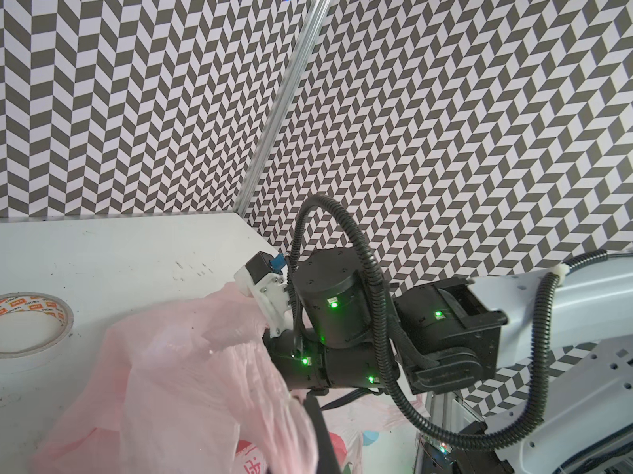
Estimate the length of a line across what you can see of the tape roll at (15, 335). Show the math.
Actual size ≈ 9.0 cm
Opposite edges: (12, 293), (19, 371)
Size in pixels = √((19 - 12)² + (371 - 293)²) = 78 px
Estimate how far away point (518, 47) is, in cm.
49.2
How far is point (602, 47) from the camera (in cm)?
44.4
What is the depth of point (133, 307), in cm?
40.9
